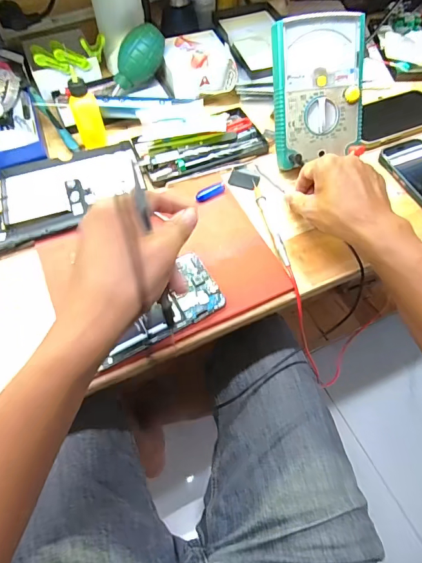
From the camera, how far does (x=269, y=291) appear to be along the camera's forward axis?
40.8 cm

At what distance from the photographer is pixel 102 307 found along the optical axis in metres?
0.227

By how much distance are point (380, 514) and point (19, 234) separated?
3.422ft

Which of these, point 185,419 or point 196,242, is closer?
point 196,242

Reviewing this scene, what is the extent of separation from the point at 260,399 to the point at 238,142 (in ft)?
1.163

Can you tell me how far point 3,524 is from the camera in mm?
218

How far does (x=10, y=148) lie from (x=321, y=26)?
0.419m

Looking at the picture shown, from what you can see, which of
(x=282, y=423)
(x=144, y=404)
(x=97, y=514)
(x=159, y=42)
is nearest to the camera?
(x=97, y=514)

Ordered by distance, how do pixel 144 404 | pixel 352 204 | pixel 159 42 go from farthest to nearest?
pixel 144 404 > pixel 159 42 > pixel 352 204

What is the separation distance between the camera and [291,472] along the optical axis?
1.468 ft

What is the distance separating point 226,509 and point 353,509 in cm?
15.3

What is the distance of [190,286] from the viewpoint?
0.398 m

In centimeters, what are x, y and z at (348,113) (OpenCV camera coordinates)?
(17.3, -21.2, 46.7)

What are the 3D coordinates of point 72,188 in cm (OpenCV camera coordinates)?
(-17.4, -11.7, 46.7)

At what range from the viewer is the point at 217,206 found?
46.8cm

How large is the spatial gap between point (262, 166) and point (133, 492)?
449 millimetres

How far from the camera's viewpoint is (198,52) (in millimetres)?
583

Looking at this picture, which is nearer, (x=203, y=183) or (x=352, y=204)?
(x=352, y=204)

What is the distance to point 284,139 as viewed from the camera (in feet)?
1.541

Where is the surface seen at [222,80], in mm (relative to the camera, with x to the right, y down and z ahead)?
(18, -318, 586)

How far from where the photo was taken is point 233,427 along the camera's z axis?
19.79 inches

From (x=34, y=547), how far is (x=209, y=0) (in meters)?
0.826

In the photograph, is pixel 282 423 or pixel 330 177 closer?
pixel 330 177
